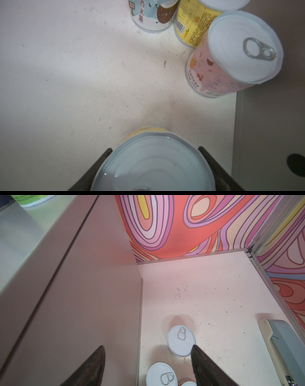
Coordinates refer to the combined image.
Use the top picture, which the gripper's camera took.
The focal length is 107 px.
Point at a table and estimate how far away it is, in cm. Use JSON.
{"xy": [66, 83], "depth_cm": 14.1}
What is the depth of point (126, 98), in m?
0.143
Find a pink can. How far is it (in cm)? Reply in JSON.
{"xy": [231, 66], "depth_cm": 9.9}
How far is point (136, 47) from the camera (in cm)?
16.1
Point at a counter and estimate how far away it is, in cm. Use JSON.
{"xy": [216, 124], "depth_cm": 14.6}
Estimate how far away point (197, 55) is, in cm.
12.2
